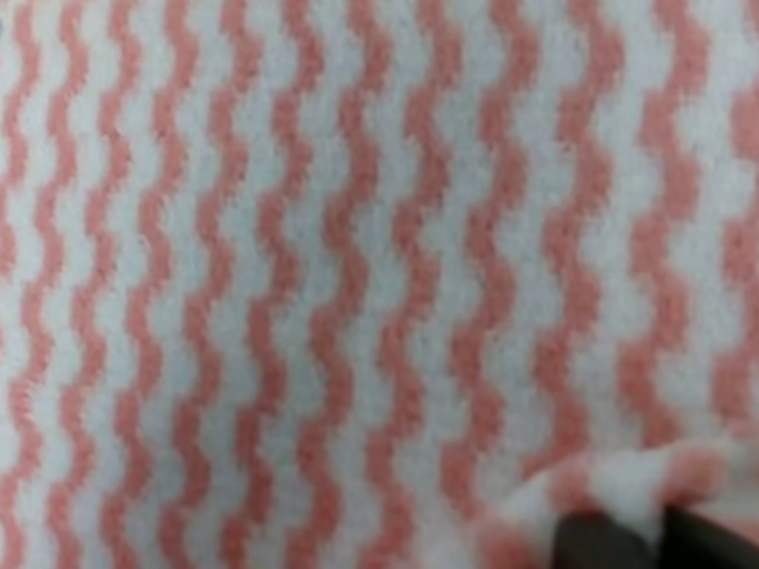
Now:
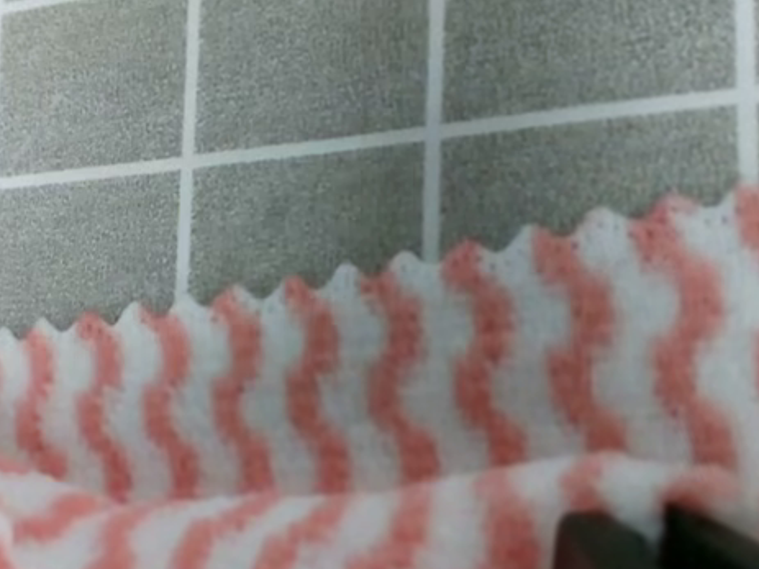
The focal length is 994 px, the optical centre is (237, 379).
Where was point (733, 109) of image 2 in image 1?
out of view
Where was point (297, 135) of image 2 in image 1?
out of view
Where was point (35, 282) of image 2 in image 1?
out of view
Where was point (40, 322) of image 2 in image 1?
out of view
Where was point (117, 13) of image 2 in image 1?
out of view
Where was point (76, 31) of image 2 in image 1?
out of view
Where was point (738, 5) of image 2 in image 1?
out of view
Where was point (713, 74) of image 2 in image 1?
out of view
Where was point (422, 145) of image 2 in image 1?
out of view
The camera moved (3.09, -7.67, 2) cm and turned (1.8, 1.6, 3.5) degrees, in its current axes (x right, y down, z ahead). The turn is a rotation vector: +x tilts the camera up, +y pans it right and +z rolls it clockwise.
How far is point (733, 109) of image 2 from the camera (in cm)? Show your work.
Same point in image 1: out of view, so can't triangulate
Depth: about 15.3 cm
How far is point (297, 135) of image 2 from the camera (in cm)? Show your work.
Same point in image 1: out of view, so can't triangulate
Depth: about 18.2 cm
